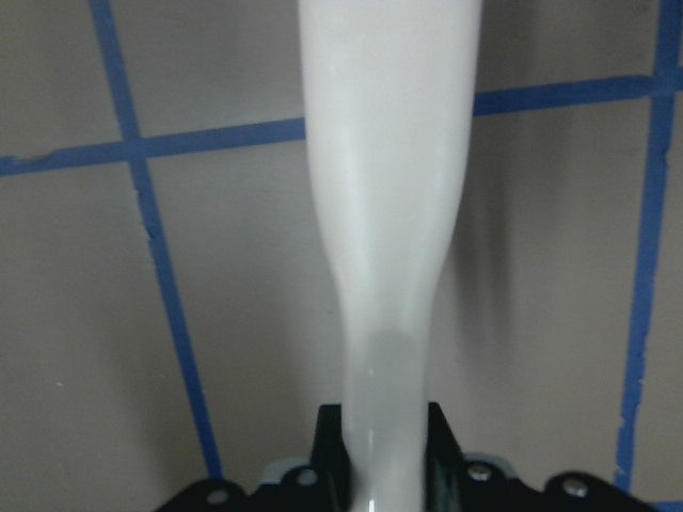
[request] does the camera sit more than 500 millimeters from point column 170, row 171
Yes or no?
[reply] no
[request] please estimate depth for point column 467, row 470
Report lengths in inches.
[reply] 4.5 inches, roughly.
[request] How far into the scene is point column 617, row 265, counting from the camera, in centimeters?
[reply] Roughly 23.4 centimeters.
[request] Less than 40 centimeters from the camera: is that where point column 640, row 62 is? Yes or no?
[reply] yes
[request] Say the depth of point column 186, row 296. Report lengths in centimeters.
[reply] I'd estimate 26.3 centimeters.
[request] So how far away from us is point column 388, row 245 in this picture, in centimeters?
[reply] 12.1 centimeters, roughly.
